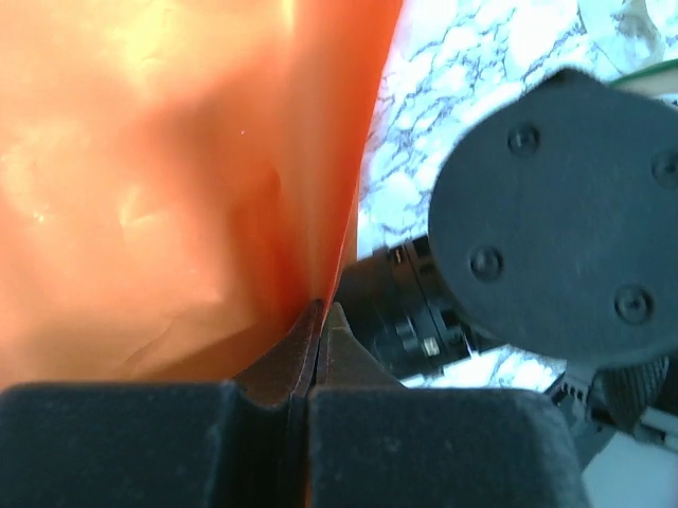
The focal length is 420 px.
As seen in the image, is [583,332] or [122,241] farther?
[122,241]

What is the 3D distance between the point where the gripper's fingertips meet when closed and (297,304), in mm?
35

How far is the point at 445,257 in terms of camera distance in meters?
0.087

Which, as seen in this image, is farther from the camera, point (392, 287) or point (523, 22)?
point (523, 22)

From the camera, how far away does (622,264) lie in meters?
0.078

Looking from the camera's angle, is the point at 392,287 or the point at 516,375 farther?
the point at 516,375

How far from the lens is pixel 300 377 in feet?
0.271

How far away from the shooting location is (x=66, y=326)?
0.186 meters

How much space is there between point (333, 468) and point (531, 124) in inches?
3.16

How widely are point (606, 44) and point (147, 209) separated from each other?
43.5 centimetres

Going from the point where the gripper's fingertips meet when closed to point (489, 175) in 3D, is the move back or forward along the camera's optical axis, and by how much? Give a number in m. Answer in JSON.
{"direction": "back", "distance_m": 0.063}

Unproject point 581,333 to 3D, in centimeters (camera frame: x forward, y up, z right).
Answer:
(7.9, -1.4, 4.6)

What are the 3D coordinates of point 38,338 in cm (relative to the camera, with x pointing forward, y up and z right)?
(18.0, -3.5, -13.3)

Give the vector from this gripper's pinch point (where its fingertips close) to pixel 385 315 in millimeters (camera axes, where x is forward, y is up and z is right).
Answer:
(8, -3, 23)

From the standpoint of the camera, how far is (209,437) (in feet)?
0.110

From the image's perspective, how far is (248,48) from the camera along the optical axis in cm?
19.8

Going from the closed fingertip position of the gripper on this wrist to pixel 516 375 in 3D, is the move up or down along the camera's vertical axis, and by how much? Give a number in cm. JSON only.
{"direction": "down", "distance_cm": 9.0}

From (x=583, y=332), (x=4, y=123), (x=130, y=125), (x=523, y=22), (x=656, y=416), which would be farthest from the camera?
(x=523, y=22)

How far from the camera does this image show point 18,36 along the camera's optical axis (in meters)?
0.160

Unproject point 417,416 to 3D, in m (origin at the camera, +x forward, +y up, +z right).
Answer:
(0.032, -0.012, 0.006)

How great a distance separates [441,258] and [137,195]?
0.533 ft

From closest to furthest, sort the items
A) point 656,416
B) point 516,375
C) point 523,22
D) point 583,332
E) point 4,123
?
1. point 583,332
2. point 656,416
3. point 4,123
4. point 523,22
5. point 516,375

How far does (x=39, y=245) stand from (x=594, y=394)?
0.231 meters

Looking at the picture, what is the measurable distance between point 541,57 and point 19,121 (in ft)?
1.191

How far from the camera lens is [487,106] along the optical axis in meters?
0.314

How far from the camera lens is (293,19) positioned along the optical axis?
19.8cm

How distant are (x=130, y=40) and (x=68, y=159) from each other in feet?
0.194
